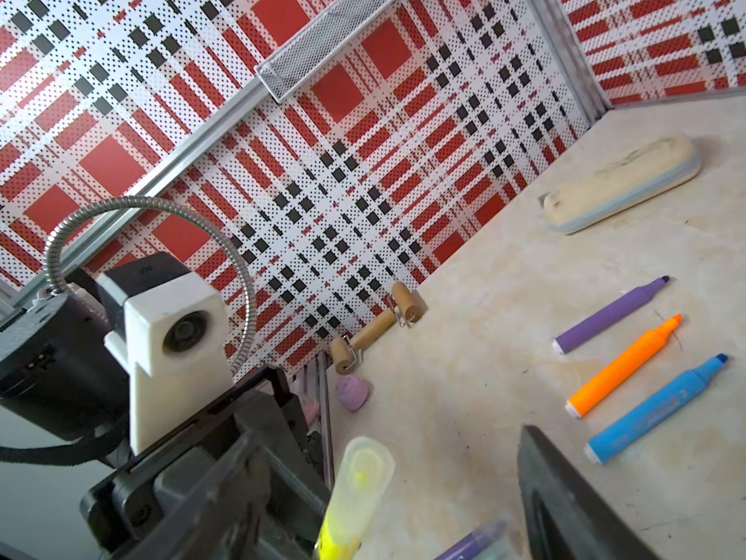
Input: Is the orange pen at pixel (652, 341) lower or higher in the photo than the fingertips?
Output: higher
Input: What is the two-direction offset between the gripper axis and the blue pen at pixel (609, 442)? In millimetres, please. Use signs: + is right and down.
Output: 162, 156
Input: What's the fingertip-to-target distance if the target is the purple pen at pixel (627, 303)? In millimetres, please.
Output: 340
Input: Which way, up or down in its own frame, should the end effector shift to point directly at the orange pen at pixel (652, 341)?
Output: down
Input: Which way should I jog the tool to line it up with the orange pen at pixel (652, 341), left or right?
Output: right
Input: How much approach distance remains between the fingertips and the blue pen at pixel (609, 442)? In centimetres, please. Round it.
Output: 12
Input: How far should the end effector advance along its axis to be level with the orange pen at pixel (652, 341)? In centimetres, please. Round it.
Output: 18
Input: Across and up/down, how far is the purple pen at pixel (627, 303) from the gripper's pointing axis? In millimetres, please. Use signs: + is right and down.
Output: 224, 113
